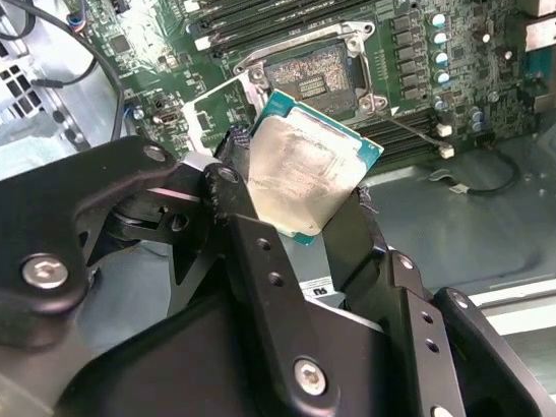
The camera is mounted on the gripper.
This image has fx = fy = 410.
Estimate how far the spot at column 289, row 288 lies from the spot at column 250, row 394 in the physical scene.
approximately 22 millimetres
Give me the range from the camera to the spot at column 250, row 394.
approximately 63 millimetres
Camera-wise, the spot at column 289, row 288 or the spot at column 440, row 207, which is closer?
the spot at column 289, row 288
Depth reading at the spot at column 309, row 135?
approximately 137 millimetres
I need to know which is nearer the camera, the spot at column 506, row 10 or the spot at column 316, row 303.
the spot at column 316, row 303
How far away does the spot at column 443, row 99 sit from the point where this was shot?
approximately 304 millimetres
